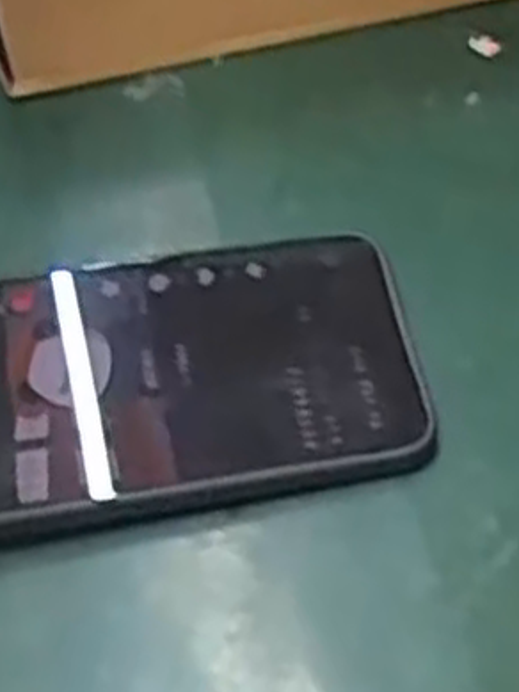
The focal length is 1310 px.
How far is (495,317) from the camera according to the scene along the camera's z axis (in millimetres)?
383

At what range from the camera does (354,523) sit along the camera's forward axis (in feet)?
1.130

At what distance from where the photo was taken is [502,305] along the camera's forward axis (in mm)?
386

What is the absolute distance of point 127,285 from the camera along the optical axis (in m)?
0.375

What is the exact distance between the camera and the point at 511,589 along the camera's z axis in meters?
0.340

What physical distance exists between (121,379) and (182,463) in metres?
0.030

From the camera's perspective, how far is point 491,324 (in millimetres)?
382

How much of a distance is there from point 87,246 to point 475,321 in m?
0.119

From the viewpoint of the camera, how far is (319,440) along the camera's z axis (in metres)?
0.352

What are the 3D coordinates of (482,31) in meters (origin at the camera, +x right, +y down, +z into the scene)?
(0.077, -0.109, 0.443)

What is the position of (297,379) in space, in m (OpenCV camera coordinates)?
(0.011, 0.009, 0.361)

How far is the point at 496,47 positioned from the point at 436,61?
0.070 ft

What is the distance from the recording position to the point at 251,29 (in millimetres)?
434

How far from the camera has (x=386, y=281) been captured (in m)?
0.382

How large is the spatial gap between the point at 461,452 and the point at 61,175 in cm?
15.5

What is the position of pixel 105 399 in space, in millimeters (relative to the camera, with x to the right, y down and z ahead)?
(-41, 14, 356)
